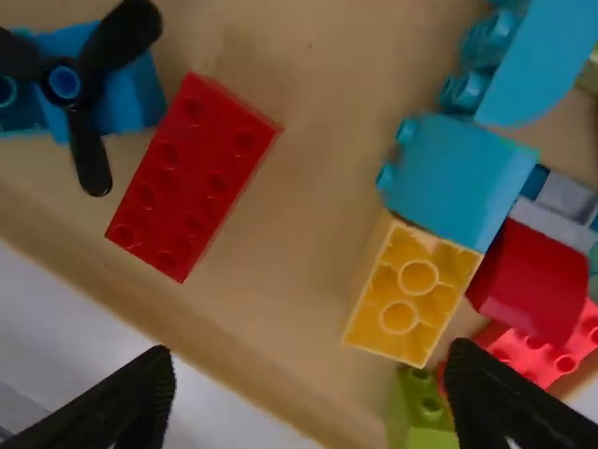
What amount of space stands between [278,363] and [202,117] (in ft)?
0.367

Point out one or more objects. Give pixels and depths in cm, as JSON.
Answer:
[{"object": "yellow block", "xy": [415, 289], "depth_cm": 12.9}, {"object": "light green block", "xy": [421, 411], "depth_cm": 14.6}, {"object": "red block", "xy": [193, 177], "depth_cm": 12.4}]

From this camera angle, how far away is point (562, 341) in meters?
0.124

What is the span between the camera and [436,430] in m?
0.139

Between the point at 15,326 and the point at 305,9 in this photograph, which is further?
the point at 15,326

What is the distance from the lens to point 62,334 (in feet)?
0.581

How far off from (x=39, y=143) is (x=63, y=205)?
1.03 inches

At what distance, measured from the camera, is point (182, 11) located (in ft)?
0.433

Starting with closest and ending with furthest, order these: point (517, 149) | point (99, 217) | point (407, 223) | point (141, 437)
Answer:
point (141, 437) → point (517, 149) → point (407, 223) → point (99, 217)

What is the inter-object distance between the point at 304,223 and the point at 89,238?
9.3 centimetres

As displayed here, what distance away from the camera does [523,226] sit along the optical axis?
0.415ft

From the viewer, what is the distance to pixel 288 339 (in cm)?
16.6

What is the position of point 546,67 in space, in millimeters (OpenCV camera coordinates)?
(66, -42, 97)

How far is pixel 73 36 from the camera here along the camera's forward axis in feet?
0.376

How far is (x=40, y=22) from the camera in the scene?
0.139 meters

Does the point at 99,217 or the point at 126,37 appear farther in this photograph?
the point at 99,217

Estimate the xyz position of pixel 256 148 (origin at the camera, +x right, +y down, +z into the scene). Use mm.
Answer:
(-14, -24, 121)

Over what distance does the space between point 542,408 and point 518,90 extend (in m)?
0.080
